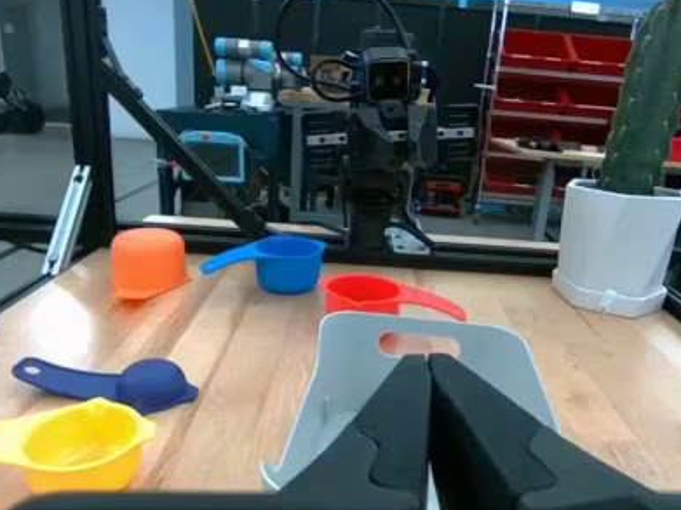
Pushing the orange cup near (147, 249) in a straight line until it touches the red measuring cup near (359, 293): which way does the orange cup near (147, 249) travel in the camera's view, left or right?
right
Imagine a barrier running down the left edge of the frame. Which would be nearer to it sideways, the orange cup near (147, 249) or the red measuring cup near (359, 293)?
the orange cup
